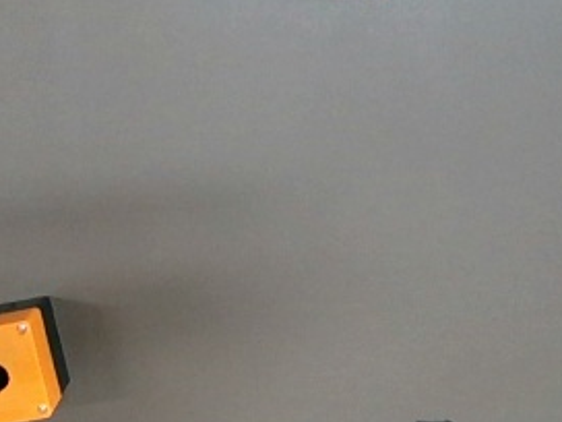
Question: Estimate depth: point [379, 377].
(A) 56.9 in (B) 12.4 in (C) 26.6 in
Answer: C

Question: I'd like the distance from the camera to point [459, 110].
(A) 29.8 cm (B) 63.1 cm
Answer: B

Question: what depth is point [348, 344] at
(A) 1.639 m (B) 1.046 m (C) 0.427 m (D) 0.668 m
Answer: D

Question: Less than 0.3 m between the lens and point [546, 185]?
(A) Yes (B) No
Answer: B

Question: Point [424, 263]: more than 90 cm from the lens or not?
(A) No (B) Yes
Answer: A

